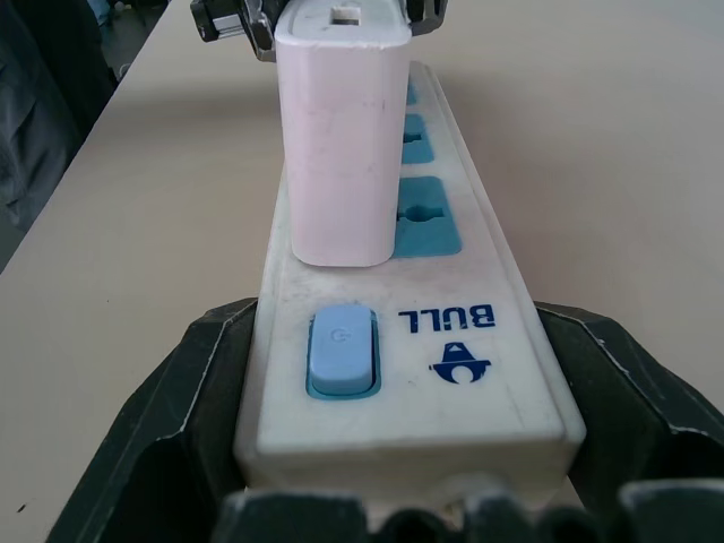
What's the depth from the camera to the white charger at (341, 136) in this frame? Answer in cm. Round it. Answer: Roughly 8 centimetres.
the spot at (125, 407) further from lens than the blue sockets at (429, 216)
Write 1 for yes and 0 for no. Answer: 0
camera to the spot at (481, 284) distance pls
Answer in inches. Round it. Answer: Roughly 3 inches.
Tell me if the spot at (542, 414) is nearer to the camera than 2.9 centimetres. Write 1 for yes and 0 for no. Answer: 0
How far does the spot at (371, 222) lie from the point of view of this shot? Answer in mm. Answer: It's about 88 millimetres away.
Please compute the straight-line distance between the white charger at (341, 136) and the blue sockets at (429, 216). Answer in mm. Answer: Roughly 38 millimetres in a straight line.
